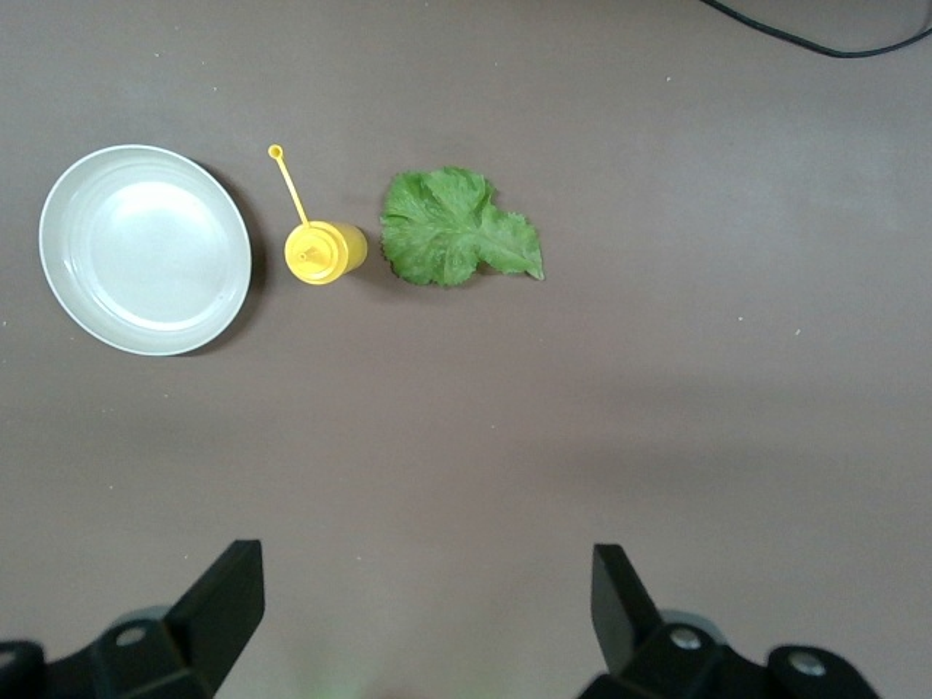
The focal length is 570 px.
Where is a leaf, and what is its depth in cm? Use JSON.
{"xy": [444, 226], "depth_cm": 55.0}
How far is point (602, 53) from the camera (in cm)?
53.2
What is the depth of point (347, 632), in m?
0.649
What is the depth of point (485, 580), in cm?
63.8
